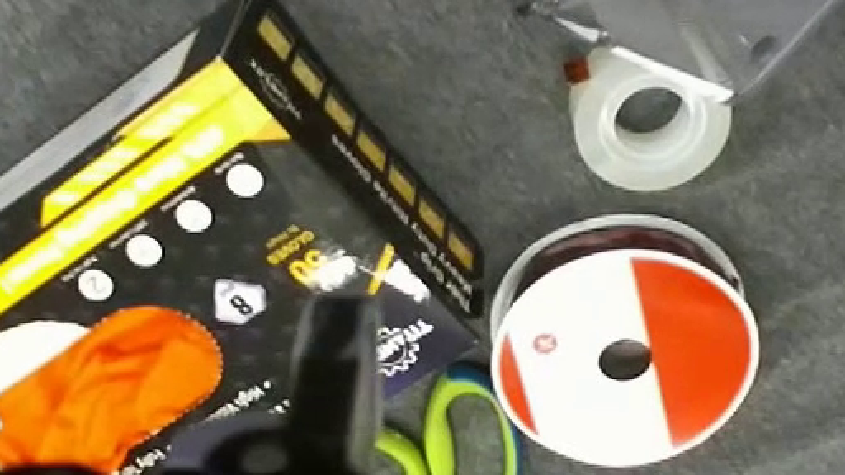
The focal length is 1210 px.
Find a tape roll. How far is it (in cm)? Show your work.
Position in the image: (652, 159)
Opposite edges: (570, 99), (711, 164)
Apparent size = sqrt((711 - 570)^2 + (164 - 99)^2) = 155 px
Physical size: about 5.6 cm
Distance from the camera = focal length * physical size / apparent size = 1210 * 5.6 / 155 = 43.7 cm
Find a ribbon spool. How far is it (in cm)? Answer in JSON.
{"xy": [623, 324], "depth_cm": 45.2}
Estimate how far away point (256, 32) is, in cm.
39.1
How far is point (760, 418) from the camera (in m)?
0.506
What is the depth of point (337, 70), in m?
0.428
